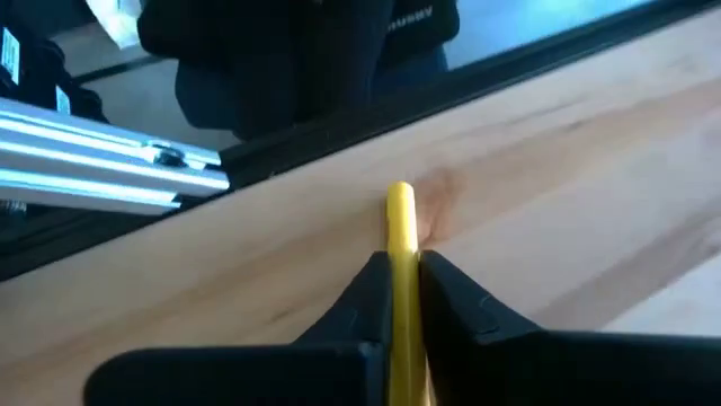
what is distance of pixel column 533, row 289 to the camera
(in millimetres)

The range from the camera to pixel column 533, row 289 is 91 mm.

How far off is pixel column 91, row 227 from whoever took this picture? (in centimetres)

Looking through the camera, pixel column 91, row 227 is about 9.4 cm away.

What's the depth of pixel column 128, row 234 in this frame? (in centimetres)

The camera sees pixel column 128, row 234 at a depth of 9.4 cm.

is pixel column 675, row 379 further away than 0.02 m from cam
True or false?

True

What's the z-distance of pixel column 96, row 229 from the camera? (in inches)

The camera sees pixel column 96, row 229 at a depth of 3.7 in.

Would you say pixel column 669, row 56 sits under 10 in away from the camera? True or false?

True

